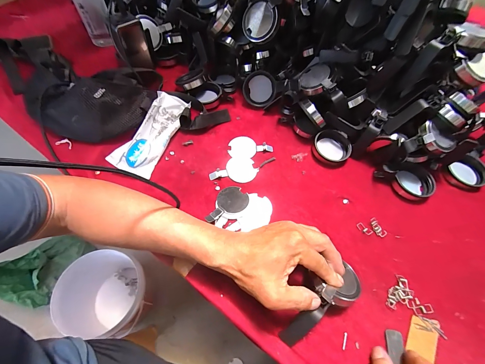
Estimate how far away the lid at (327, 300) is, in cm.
30.6
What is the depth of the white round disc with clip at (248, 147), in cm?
46.6
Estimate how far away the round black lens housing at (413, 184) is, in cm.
43.5
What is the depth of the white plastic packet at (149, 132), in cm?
45.4
